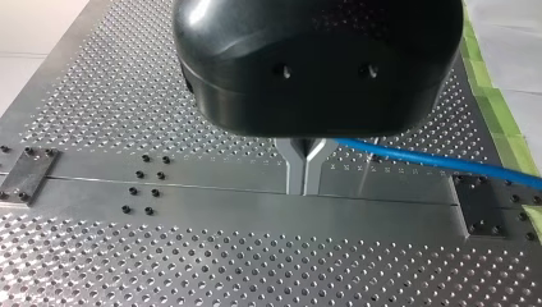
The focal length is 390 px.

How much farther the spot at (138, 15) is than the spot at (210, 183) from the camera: 28.4 centimeters.
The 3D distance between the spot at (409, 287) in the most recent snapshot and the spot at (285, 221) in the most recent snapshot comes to 16.8 centimeters.
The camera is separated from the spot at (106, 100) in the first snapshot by 65.8 centimeters.
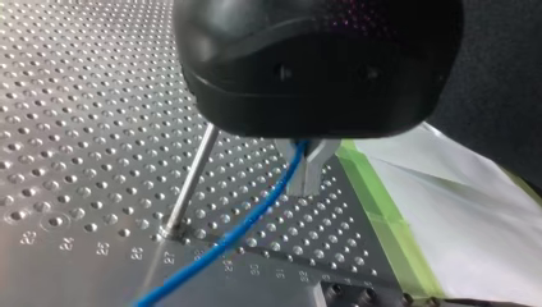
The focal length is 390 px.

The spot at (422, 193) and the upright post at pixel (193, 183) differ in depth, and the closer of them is the upright post at pixel (193, 183).
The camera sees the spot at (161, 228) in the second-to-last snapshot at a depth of 50.1 centimeters.
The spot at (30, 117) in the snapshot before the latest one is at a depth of 62.7 centimeters.
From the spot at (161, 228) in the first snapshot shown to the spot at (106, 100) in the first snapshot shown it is 28.3 centimeters.
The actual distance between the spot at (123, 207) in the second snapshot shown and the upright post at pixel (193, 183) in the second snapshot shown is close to 6.0 centimeters.
